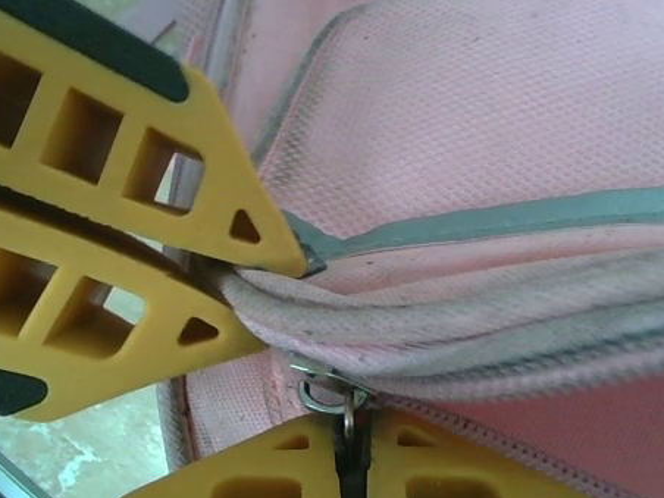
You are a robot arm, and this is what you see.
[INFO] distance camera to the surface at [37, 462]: 25.5 cm
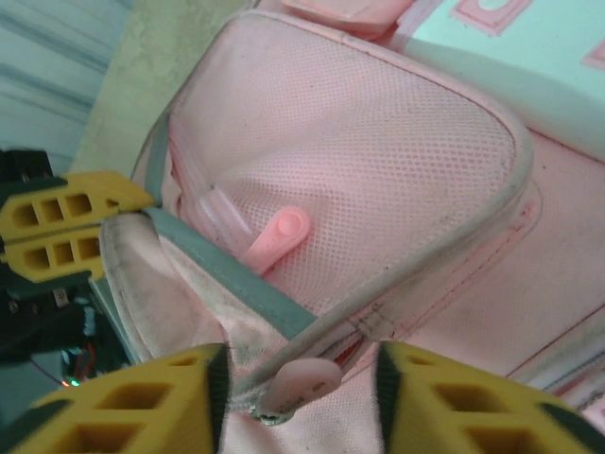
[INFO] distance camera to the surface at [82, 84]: 61.9 cm
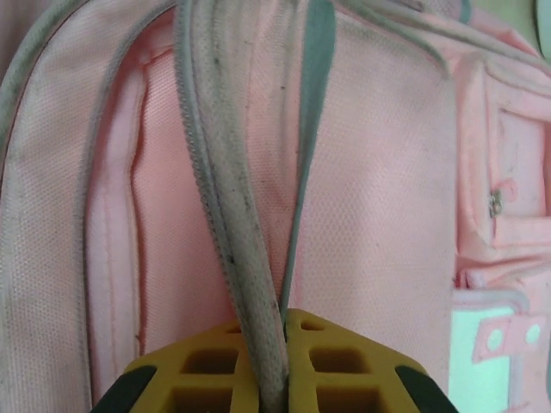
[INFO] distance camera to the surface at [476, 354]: 18.4 cm
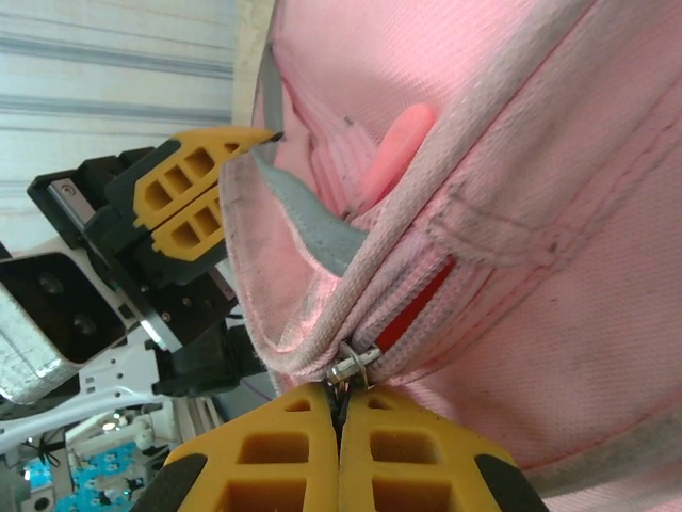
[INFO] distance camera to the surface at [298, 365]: 9.2 cm
